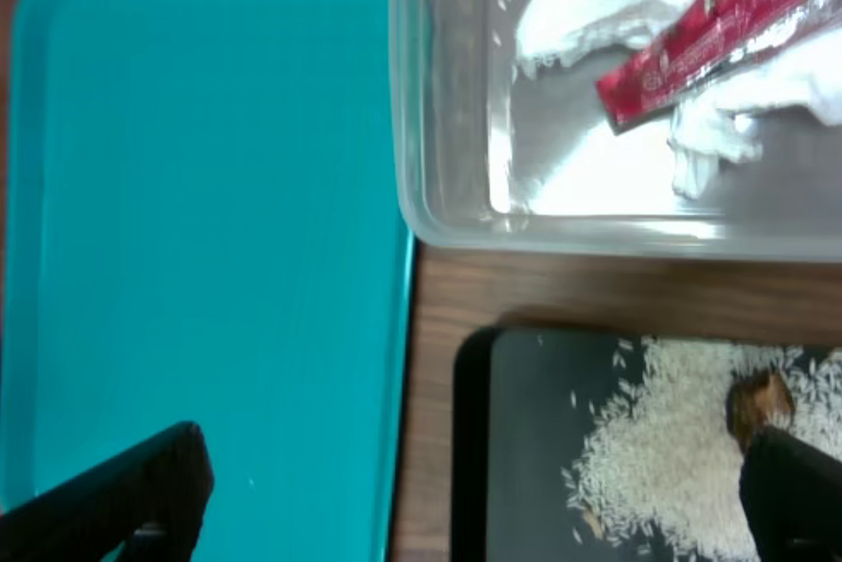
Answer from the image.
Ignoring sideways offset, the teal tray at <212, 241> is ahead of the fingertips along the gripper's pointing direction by 25.7 centimeters.
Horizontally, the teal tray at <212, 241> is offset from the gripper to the left.
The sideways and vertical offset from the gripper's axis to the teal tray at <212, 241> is 17.1 centimeters to the left and 7.3 centimeters down.
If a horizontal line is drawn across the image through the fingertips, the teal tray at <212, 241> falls above it.
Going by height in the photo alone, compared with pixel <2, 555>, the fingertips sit higher.
